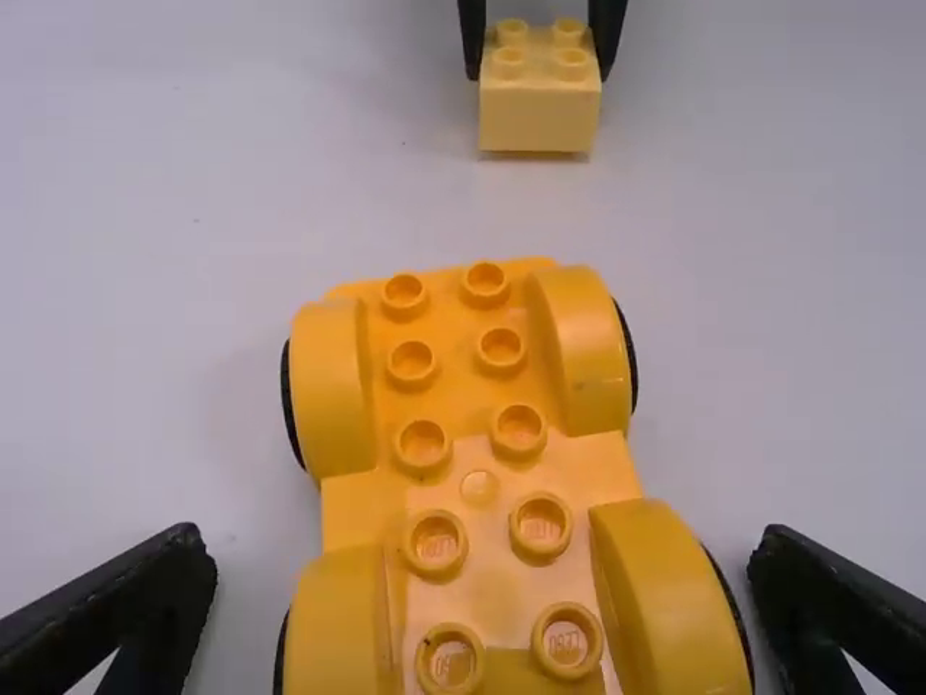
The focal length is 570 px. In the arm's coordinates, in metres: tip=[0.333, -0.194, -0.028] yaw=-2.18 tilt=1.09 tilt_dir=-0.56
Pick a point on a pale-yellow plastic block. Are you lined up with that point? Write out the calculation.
Pale-yellow plastic block: pixel (538, 73)
Going straight down, the gripper lands at: (478, 558)
Gap right in the image ~ 0.019 m
Gap up in the image ~ 0.124 m
Image right, in the arm's axes = (cos(yaw), sin(yaw)) = (cos(-2.18), sin(-2.18)) = (-0.572, -0.820)
Image up, in the arm's axes = (-sin(yaw), cos(yaw)) = (0.820, -0.572)
Move = gap right * image right + gap up * image up = 0.019 * (-0.572, -0.820) + 0.124 * (0.820, -0.572) = (0.091, -0.087) m
New position = tip + move = (0.333, -0.194) + (0.091, -0.087) = (0.424, -0.281) m
Distance to move = sqrt(0.091**2 + (-0.087)**2) = 0.126 m
Lined up (within 0.02 m)? 0.126 >= 0.02, so no
